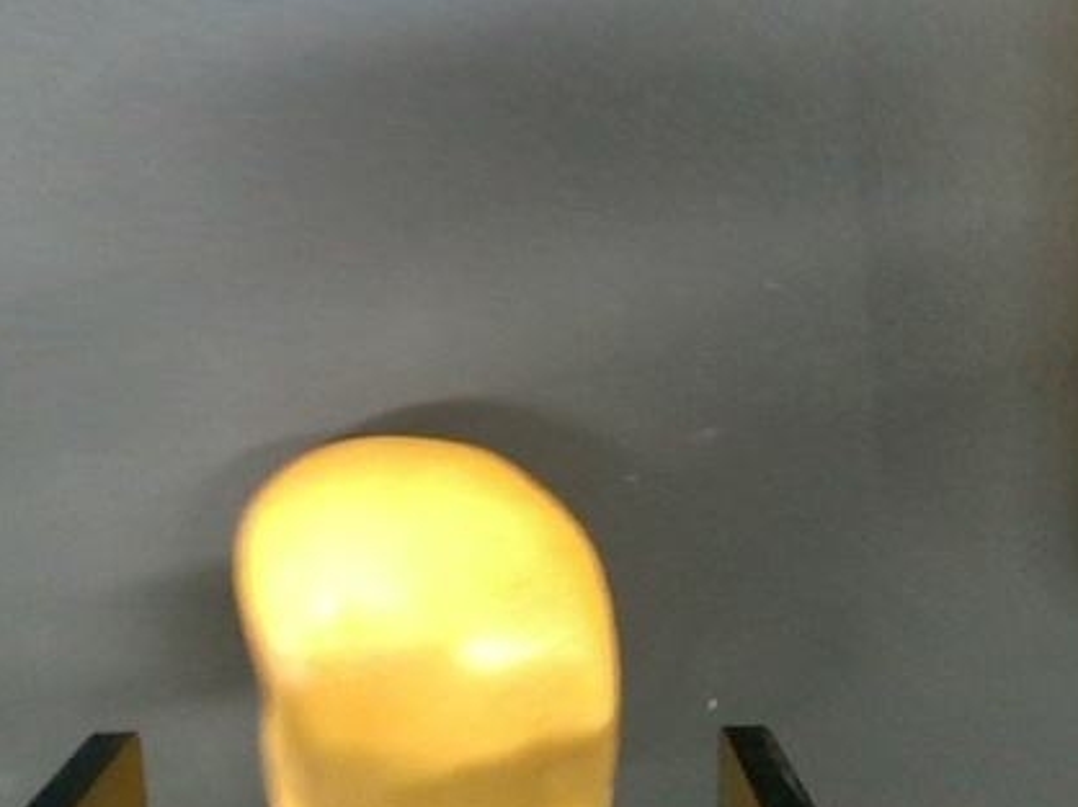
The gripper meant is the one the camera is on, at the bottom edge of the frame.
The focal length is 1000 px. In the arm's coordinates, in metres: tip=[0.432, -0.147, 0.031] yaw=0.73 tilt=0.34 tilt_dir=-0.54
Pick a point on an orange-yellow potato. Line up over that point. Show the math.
Orange-yellow potato: pixel (426, 692)
Going straight down, the gripper lands at: (435, 796)
Error right in the picture ≈ -0.001 m
Error up in the picture ≈ 0.028 m
Picture right, in the arm's axes = (cos(yaw), sin(yaw)) = (cos(0.73), sin(0.73)) = (0.745, 0.667)
Picture up, in the arm's axes = (-sin(yaw), cos(yaw)) = (-0.667, 0.745)
Move = error right · picture right + error up · picture up = -0.001 · (0.745, 0.667) + 0.028 · (-0.667, 0.745) = (-0.019, 0.020) m
Goal = tip + move = (0.432, -0.147) + (-0.019, 0.020) = (0.413, -0.127) m
Length of the move = √((-0.019)² + 0.020²) = 0.028 m
Already lined up (within 0.02 m)? 0.028 ≥ 0.02, so no
